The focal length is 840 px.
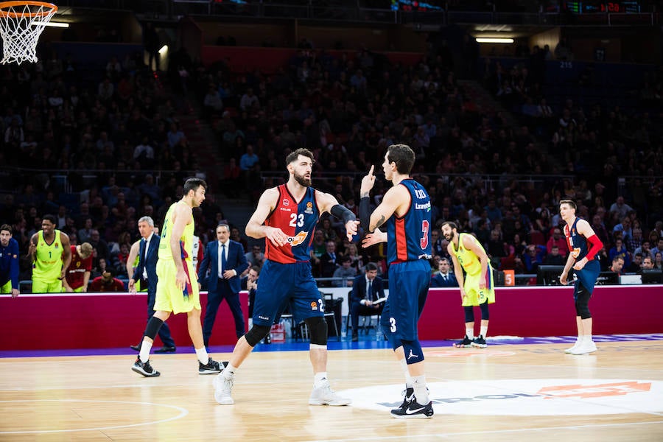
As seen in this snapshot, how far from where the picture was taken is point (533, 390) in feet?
27.1

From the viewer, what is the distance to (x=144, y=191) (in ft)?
62.8

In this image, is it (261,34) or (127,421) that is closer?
(127,421)

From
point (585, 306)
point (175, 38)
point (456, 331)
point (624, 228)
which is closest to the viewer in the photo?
point (585, 306)

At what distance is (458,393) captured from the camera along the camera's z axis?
8195 millimetres

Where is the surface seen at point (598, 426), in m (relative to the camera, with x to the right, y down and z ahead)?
(1.96, 1.50, 6.16)

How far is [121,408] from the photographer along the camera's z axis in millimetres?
7332

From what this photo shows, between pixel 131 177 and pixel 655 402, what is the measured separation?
1432 centimetres

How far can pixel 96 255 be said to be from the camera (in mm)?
16547

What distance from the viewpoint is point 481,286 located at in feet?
43.3

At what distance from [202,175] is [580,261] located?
10.1 m

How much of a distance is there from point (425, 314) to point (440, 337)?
0.52m

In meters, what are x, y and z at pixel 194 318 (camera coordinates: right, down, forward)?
(-1.58, 1.13, 9.70)

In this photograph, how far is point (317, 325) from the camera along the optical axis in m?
7.48

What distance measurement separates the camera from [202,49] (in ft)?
90.1

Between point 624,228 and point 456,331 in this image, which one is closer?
point 456,331

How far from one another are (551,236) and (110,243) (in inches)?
386

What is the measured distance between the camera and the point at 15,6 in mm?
11781

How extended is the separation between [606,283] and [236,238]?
297 inches

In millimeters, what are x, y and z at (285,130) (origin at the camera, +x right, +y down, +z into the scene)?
(-1236, -2442, 22562)

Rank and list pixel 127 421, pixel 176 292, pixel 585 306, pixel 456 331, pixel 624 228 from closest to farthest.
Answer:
pixel 127 421, pixel 176 292, pixel 585 306, pixel 456 331, pixel 624 228

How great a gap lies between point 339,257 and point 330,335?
2.32 metres

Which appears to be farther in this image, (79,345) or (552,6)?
(552,6)
